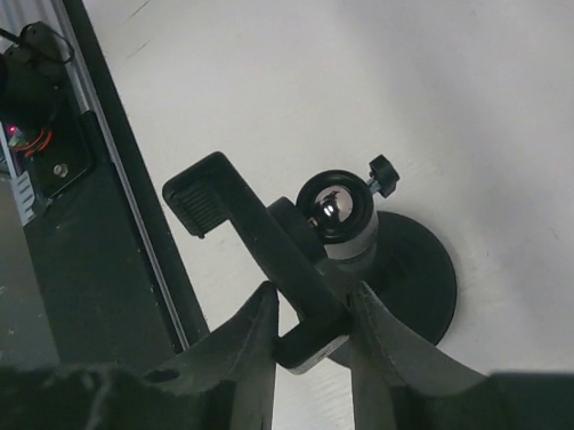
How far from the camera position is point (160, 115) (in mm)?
439

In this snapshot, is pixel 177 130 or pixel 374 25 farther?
pixel 177 130

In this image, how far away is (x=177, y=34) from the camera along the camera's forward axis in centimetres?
44.5

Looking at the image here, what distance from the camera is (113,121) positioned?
1.531 feet

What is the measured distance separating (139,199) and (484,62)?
32.1cm

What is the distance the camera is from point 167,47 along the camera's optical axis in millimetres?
448

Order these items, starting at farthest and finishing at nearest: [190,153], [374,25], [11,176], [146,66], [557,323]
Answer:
[11,176] > [146,66] > [190,153] > [374,25] > [557,323]

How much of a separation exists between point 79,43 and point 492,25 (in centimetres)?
41.9

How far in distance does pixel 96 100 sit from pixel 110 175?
0.09m

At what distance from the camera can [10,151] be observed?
524 mm

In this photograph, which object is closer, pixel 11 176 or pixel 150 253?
pixel 150 253

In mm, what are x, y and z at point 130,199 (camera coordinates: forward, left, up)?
(440, 150, 15)

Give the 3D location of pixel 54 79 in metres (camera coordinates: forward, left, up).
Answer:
(0.487, 0.242, 0.141)

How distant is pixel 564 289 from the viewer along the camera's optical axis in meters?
0.27

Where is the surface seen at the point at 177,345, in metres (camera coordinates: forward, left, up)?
(0.389, 0.095, -0.114)

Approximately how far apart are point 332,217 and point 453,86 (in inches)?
8.62

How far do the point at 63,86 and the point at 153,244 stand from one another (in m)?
0.21

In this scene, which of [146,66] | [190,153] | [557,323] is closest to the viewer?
[557,323]

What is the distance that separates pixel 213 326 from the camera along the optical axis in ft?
1.24

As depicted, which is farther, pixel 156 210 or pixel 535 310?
pixel 156 210

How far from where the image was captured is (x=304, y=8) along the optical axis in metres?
0.39

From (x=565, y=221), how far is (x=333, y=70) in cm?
20.8

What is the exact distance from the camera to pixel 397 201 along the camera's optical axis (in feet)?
1.07
